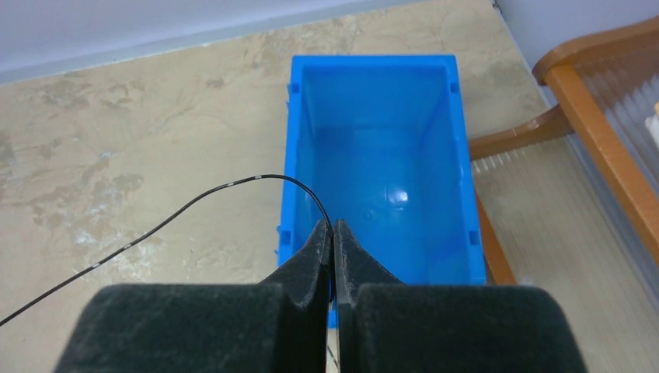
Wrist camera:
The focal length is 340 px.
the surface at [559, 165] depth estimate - 39 cm
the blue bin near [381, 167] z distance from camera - 39 cm
